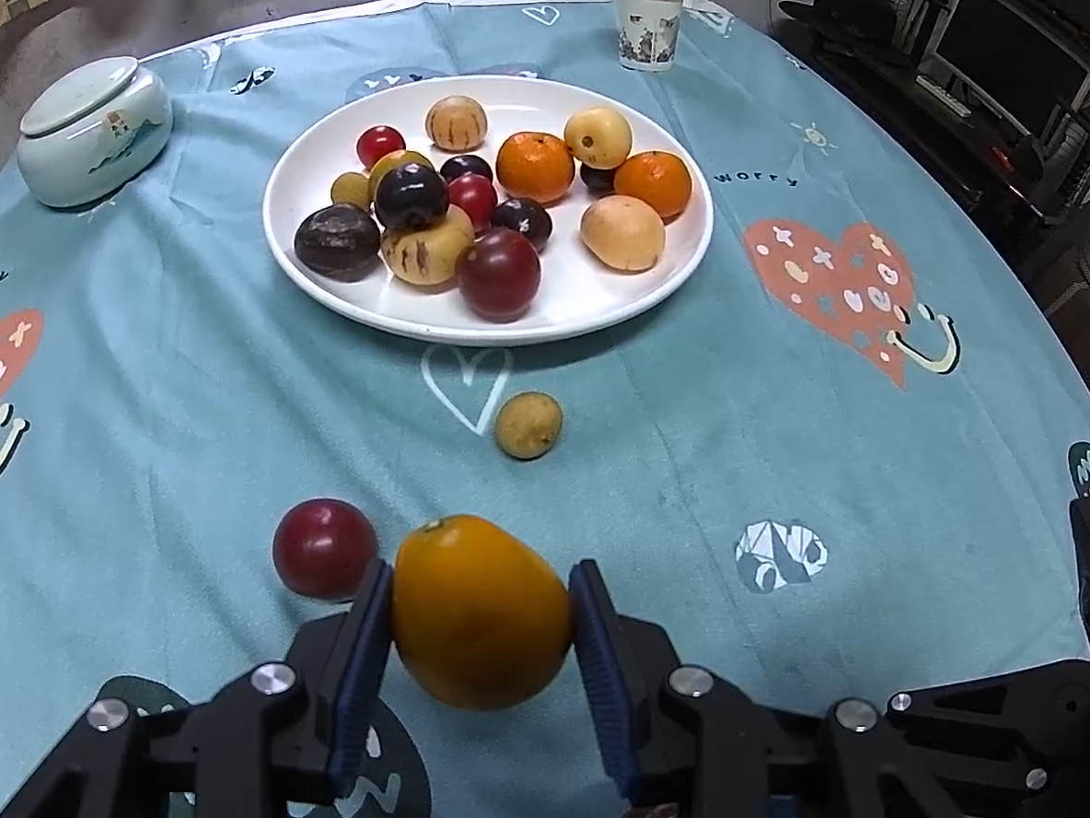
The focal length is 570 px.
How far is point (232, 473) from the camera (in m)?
0.229
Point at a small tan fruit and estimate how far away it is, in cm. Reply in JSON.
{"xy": [528, 423], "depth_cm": 22.6}
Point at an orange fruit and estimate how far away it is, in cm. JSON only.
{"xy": [481, 614], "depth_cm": 10.2}
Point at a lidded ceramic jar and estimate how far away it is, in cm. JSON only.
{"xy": [94, 131], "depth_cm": 29.0}
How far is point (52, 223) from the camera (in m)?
0.323
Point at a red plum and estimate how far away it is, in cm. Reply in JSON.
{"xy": [324, 547], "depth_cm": 18.7}
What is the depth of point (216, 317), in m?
0.269
